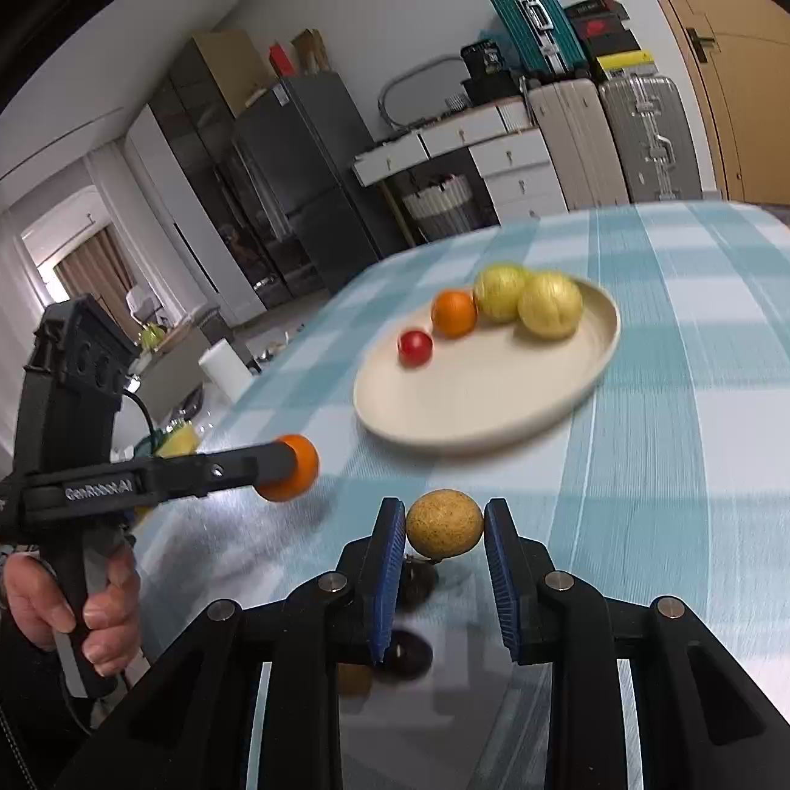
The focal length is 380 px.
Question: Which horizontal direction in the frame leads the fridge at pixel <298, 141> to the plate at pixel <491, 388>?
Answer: Right

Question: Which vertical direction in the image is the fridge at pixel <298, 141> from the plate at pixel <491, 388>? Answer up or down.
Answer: Up

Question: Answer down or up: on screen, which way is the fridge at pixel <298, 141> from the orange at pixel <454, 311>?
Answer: Up

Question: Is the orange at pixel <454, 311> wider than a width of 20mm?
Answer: Yep

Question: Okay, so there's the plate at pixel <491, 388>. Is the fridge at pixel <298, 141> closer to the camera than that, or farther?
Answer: Farther

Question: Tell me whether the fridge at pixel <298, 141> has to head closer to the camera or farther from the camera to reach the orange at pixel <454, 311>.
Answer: Closer

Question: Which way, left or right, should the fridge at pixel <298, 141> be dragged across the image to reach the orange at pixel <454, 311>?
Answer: Right

